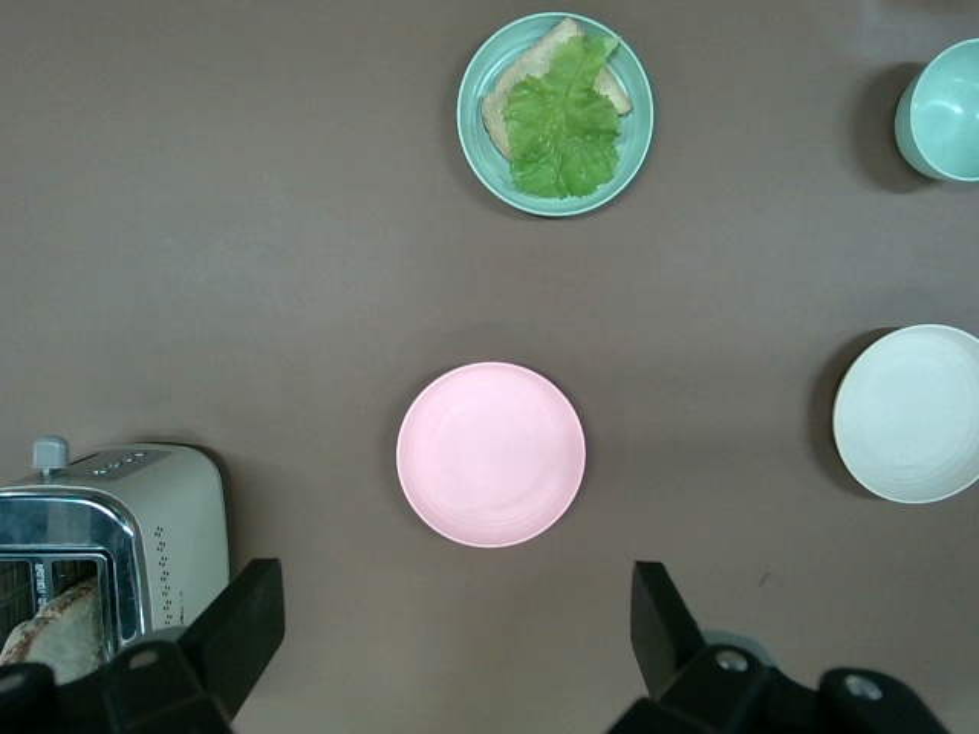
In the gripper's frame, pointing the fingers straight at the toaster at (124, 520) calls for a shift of 28 cm left and 8 cm down.
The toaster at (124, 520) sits 41 cm from the gripper's fingertips.
